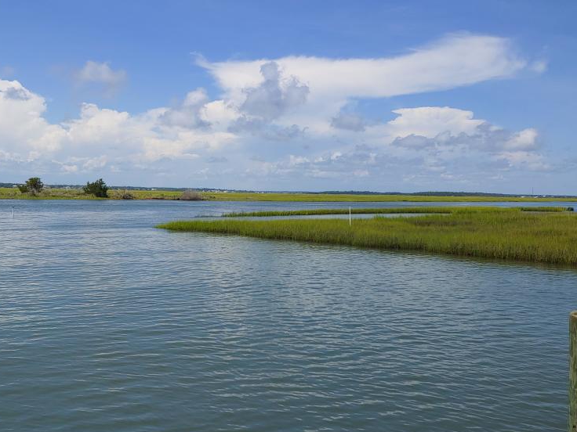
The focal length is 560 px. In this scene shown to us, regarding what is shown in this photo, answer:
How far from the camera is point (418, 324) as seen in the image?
59.0 feet

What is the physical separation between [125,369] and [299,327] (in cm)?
607

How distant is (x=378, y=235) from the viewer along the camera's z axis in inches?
1746

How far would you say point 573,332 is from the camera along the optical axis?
16.6 ft

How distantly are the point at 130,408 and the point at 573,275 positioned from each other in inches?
1050

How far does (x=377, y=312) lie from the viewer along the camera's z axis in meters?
19.6

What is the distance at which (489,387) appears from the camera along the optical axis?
484 inches

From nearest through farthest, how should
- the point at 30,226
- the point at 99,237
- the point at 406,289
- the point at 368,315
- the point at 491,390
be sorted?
the point at 491,390 < the point at 368,315 < the point at 406,289 < the point at 99,237 < the point at 30,226

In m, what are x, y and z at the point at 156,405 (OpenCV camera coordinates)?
(-2.55, 3.65, 10.76)

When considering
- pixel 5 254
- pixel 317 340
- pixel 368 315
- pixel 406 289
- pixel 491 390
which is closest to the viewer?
pixel 491 390

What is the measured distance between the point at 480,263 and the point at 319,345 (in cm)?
2213

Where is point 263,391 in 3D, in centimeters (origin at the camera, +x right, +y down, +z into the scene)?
(-51, 364, 1159)

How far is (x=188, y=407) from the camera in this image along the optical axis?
421 inches

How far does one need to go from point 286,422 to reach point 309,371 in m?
2.97

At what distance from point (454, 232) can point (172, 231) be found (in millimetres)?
28446

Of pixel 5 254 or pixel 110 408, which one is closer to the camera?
pixel 110 408

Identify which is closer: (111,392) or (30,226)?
(111,392)

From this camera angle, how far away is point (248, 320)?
59.9 ft

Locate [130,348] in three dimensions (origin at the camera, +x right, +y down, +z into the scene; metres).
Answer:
(-4.13, 3.48, 14.59)

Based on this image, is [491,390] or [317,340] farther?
[317,340]

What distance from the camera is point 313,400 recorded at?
11.2 meters

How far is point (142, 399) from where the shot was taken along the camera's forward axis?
11.0m

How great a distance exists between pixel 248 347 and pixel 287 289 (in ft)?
30.5
